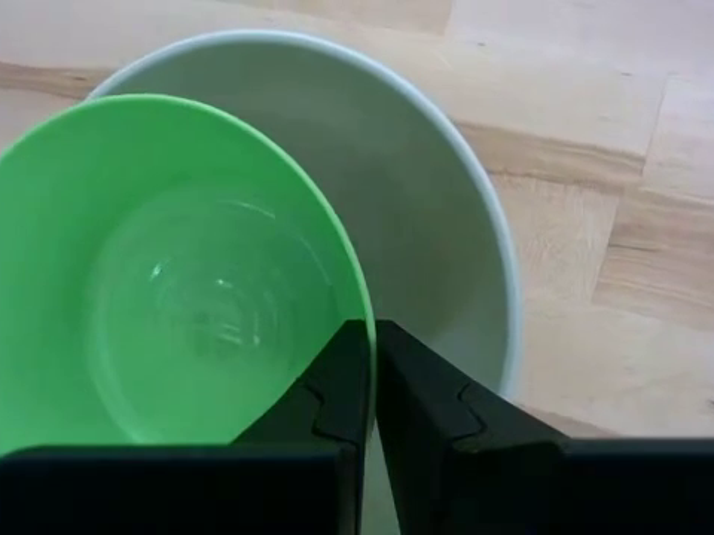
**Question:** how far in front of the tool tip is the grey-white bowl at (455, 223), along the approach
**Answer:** 8.6 centimetres

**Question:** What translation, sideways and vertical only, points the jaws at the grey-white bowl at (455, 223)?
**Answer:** 3.7 centimetres to the right, then 0.5 centimetres up

